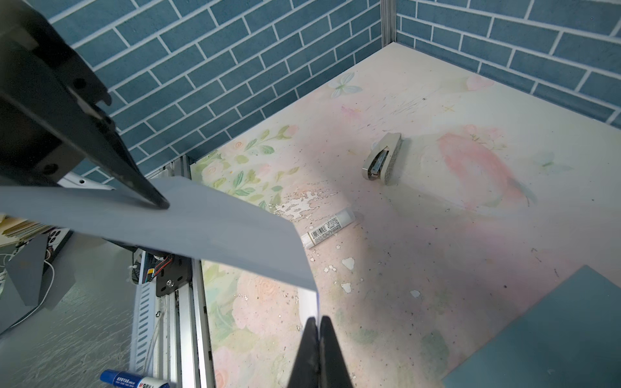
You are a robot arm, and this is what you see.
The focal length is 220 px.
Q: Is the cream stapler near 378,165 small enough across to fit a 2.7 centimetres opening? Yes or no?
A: no
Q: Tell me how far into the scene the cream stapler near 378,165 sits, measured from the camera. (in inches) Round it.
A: 16 inches
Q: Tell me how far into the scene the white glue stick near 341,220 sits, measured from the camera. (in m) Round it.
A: 0.37 metres
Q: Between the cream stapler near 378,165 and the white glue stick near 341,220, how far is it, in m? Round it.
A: 0.13 metres
